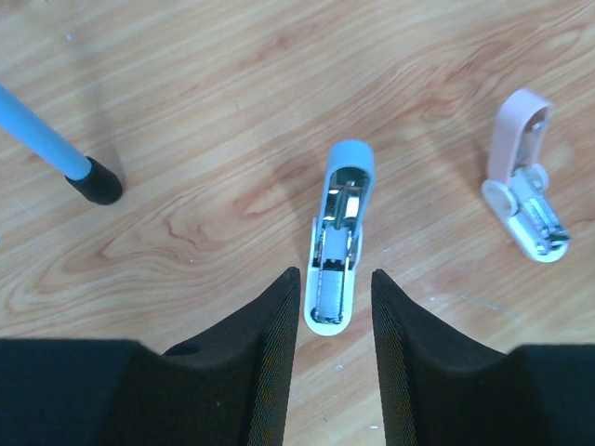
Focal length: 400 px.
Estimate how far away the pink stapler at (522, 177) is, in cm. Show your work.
Real size ~ 3.6 cm
Edge pixels: (483, 183), (547, 174)
Size in the image = sqrt((547 - 483)**2 + (183 - 174)**2) = 65 px
Distance from the camera = focal length * real size / size in the image = 400 * 3.6 / 65 = 22.2 cm
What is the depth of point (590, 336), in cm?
25.2
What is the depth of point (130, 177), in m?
0.234
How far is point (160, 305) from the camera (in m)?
0.229
